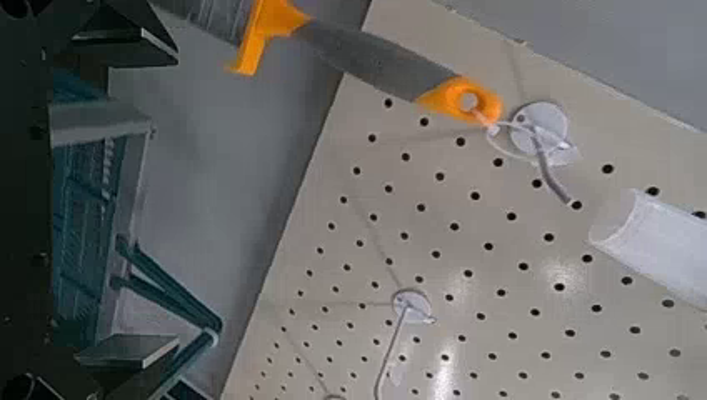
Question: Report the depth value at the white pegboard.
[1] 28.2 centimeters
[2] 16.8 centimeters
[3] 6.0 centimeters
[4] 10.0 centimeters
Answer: 1

